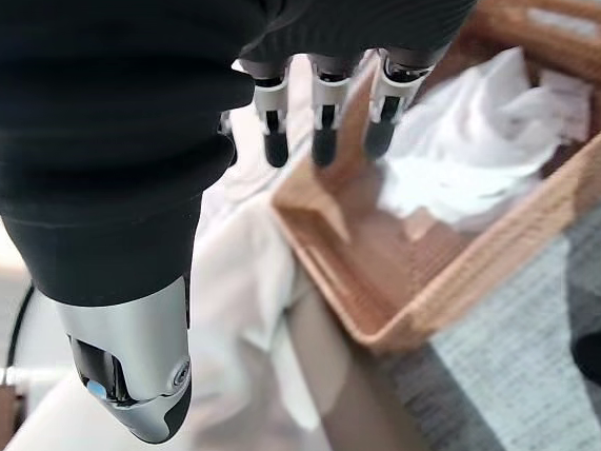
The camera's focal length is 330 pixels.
### depth check: point (248, 445) vs point (517, 360), which is farther
point (517, 360)

### point (220, 137) or point (414, 42) nearer to camera
point (220, 137)

### Give me the range from the camera to point (161, 302). [m] Leave out the unit.
0.071

### ok so point (45, 406) and point (244, 64), which one is further away from the camera in this shot
point (45, 406)

